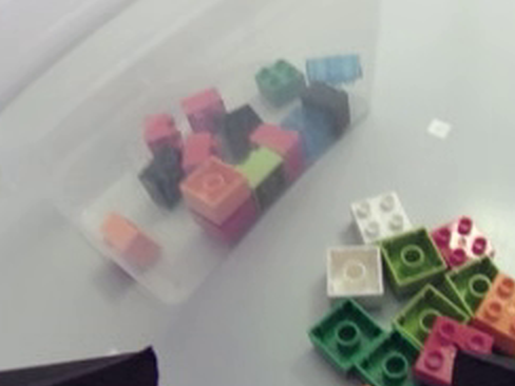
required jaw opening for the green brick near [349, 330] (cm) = 3
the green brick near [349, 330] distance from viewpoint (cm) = 26
